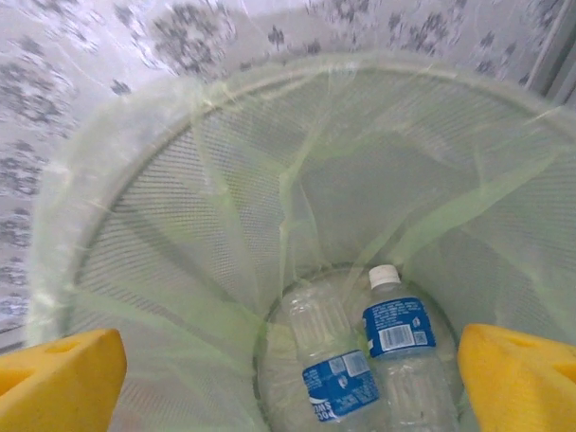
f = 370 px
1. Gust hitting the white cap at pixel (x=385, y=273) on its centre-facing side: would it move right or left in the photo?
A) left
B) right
B) right
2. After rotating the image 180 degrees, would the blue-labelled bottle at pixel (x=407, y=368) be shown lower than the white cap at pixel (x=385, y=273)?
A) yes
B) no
B) no
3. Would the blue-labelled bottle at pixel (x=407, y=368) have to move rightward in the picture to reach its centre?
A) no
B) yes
A) no
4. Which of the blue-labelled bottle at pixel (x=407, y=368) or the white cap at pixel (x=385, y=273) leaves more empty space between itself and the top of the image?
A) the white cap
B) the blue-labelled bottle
B) the blue-labelled bottle
